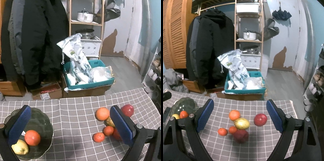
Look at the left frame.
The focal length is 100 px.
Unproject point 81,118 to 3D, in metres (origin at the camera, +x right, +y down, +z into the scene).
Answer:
(0.005, 0.176, 0.421)

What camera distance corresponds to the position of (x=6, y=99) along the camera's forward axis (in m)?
0.804

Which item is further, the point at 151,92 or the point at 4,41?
the point at 151,92

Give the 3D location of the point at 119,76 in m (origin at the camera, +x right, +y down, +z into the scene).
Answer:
(0.593, -0.054, 1.365)

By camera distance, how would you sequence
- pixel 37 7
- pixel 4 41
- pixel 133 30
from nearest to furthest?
pixel 37 7
pixel 4 41
pixel 133 30

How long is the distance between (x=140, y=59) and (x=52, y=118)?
186.3cm

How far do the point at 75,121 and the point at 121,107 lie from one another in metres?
0.271

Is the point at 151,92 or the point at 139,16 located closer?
the point at 151,92

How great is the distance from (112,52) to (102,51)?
0.227m

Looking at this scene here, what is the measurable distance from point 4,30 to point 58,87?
2.209ft

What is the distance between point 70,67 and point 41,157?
0.681 meters

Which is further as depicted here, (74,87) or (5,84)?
(5,84)

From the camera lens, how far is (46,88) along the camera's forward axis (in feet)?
2.829

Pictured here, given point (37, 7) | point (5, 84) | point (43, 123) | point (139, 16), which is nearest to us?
point (43, 123)

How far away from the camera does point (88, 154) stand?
11.36 inches

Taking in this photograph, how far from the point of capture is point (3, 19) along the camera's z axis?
14.67 inches

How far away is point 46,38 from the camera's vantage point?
563 millimetres

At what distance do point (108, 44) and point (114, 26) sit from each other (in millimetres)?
373

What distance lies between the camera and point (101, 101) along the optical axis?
1.628 ft

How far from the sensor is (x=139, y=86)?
48.67 inches

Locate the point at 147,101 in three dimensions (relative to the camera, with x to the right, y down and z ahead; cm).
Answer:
(44.7, 13.7, 50.6)

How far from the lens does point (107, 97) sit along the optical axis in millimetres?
511

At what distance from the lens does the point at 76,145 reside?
311 millimetres
